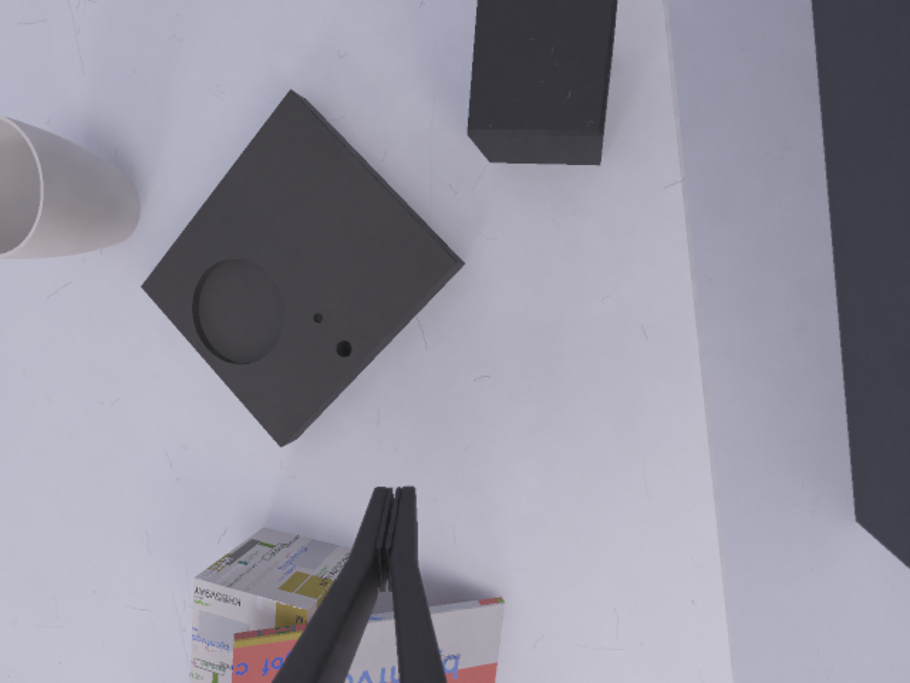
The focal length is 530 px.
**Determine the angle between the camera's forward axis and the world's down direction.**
16 degrees.

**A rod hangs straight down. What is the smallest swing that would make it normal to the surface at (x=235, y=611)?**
0 degrees.

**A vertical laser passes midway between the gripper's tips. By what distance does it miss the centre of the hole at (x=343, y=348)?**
62mm.

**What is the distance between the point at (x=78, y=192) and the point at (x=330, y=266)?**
110mm.

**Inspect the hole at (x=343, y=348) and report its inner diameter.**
8mm.

